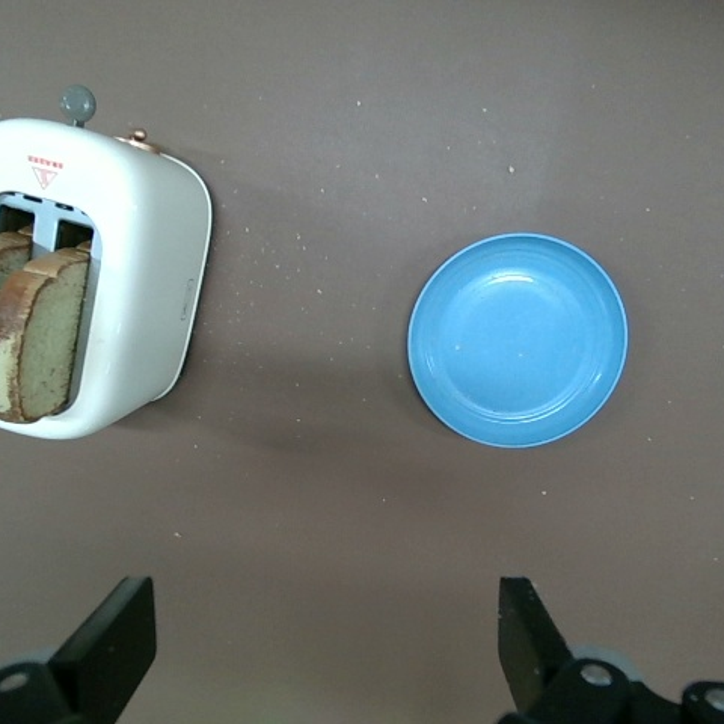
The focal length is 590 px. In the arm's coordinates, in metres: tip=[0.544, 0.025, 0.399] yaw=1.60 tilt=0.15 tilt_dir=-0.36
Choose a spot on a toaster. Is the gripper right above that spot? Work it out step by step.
Toaster: pixel (142, 279)
Where the gripper would land: (377, 338)
Error right in the image ≈ -0.161 m
Error up in the image ≈ 0.069 m
Image right, in the arm's axes = (cos(yaw), sin(yaw)) = (cos(1.60), sin(1.60)) = (-0.029, 1.000)
Image up, in the arm's axes = (-sin(yaw), cos(yaw)) = (-1.000, -0.029)
Move = error right × image right + error up × image up = -0.161 × (-0.029, 1.000) + 0.069 × (-1.000, -0.029) = (-0.064, -0.163) m
New position = tip + move = (0.544, 0.025) + (-0.064, -0.163) = (0.480, -0.138) m
Distance to move = √((-0.064)² + (-0.163)²) = 0.175 m
Lined up (within 0.02 m)? 0.175 ≥ 0.02, so no
